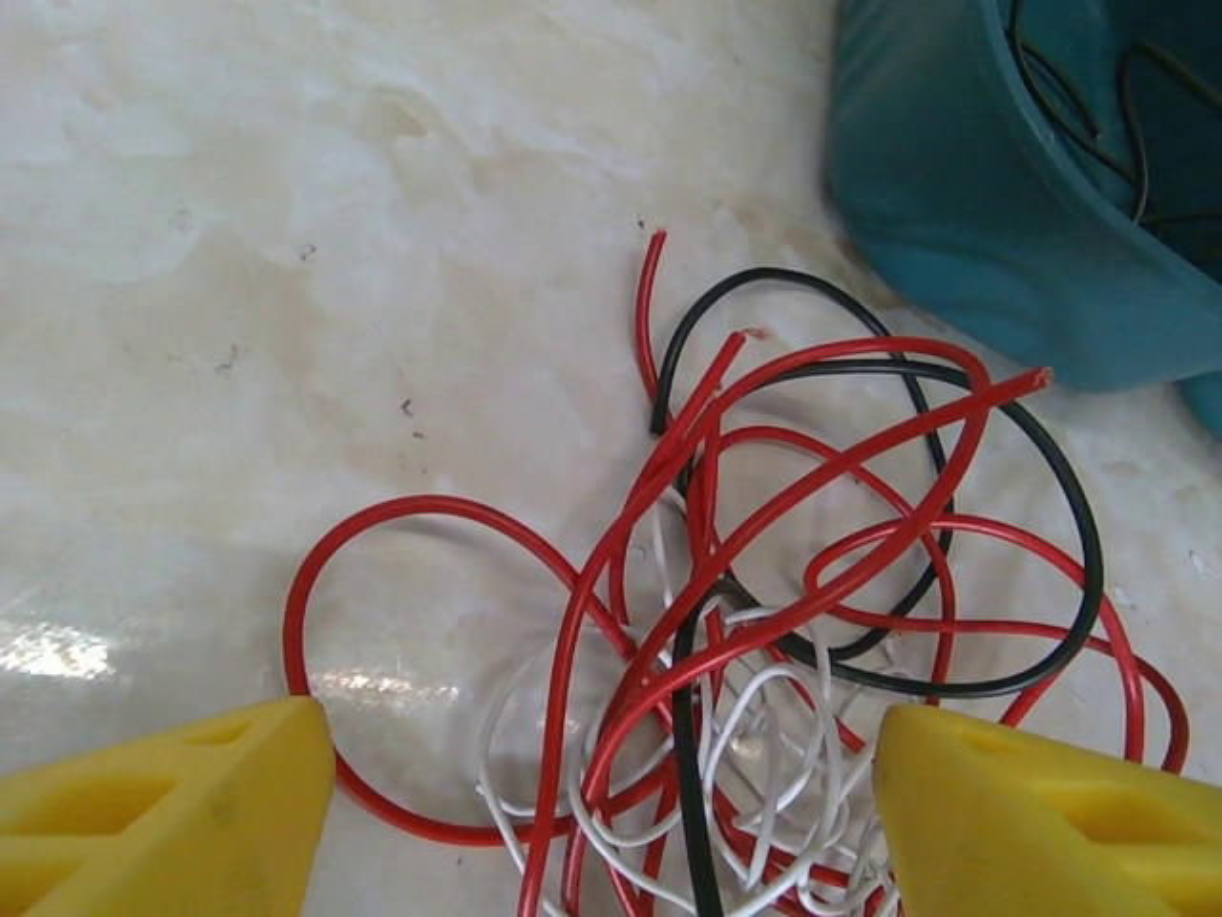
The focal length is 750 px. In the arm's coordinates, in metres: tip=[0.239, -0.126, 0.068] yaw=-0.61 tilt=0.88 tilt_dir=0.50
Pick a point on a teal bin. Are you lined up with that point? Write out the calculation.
Teal bin: at (1003, 230)
Spot straight below the gripper: (462, 725)
Offset right in the image ≈ 0.111 m
Offset up in the image ≈ 0.114 m
Image right, in the arm's axes = (cos(yaw), sin(yaw)) = (cos(-0.61), sin(-0.61)) = (0.820, -0.573)
Image up, in the arm's axes = (-sin(yaw), cos(yaw)) = (0.573, 0.820)
Move = offset right × image right + offset up × image up = 0.111 × (0.820, -0.573) + 0.114 × (0.573, 0.820) = (0.156, 0.030) m
New position = tip + move = (0.239, -0.126) + (0.156, 0.030) = (0.395, -0.096) m
Distance to move = √(0.156² + 0.030²) = 0.159 m
Lined up (within 0.02 m)? 0.159 ≥ 0.02, so no
